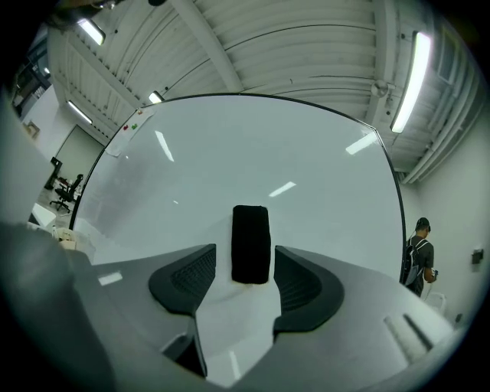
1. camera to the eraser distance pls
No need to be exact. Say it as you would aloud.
Sixteen centimetres.
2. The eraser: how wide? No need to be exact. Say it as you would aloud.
Six centimetres.
